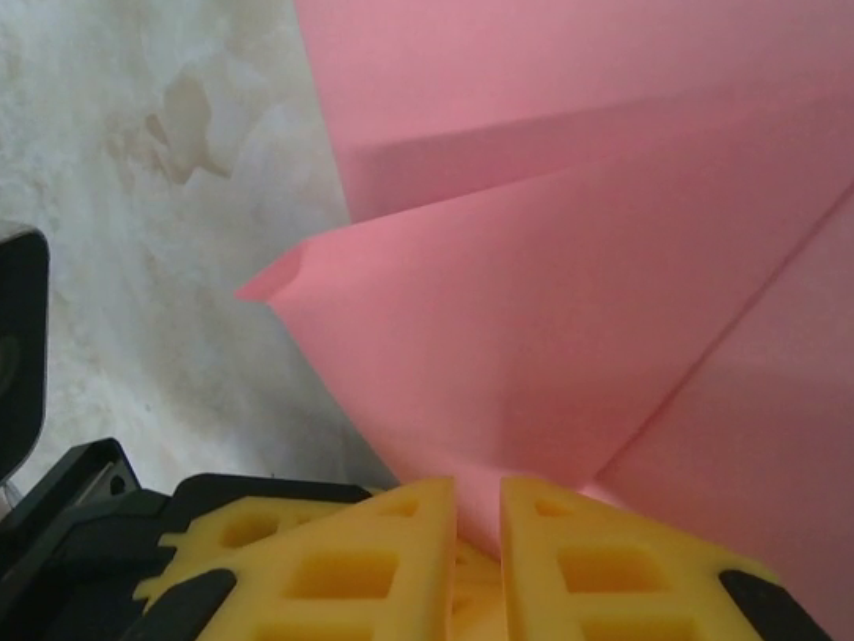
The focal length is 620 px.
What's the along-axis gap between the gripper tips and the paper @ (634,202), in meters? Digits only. 0.009
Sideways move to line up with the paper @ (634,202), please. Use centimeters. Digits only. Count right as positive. 2.0
